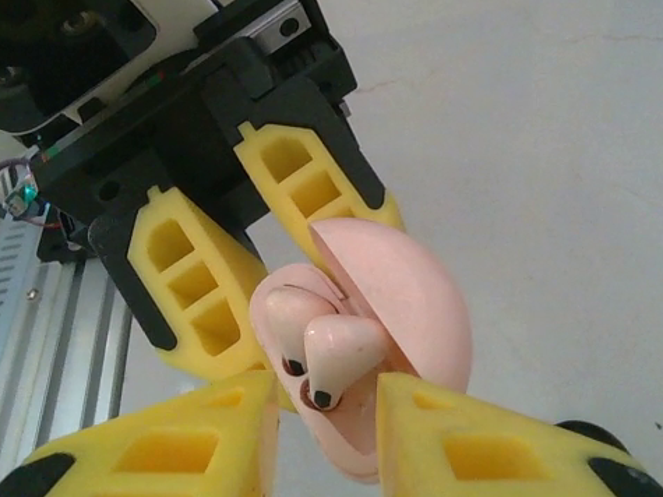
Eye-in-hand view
For the fingertips to be even with the earbuds, the arm must advance 6 mm.
The horizontal offset in the image from the tool tip to the earbuds is 3 mm to the right.
The TCP, moving up or down in the tool frame to center on the earbuds, needs to go 3 mm up.
